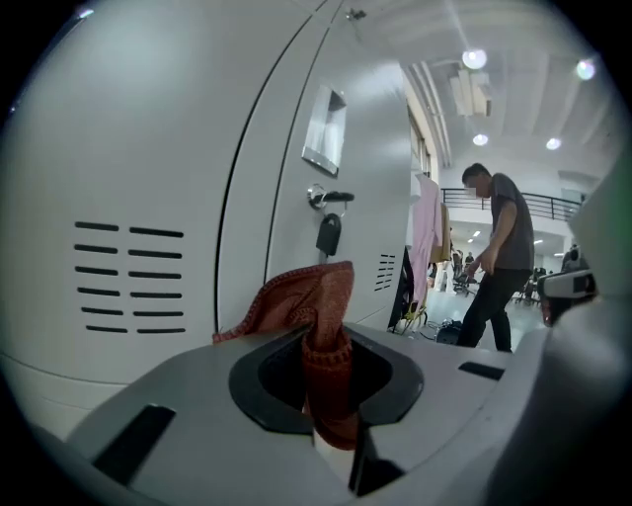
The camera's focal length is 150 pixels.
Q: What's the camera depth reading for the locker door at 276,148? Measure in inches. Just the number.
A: 3.5
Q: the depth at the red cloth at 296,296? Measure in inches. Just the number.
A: 3.9
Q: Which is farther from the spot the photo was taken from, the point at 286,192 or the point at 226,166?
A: point at 286,192
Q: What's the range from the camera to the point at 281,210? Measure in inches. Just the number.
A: 3.9
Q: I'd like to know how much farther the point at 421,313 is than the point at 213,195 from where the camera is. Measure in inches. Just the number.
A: 49.0
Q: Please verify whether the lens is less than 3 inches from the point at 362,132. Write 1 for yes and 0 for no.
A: 0
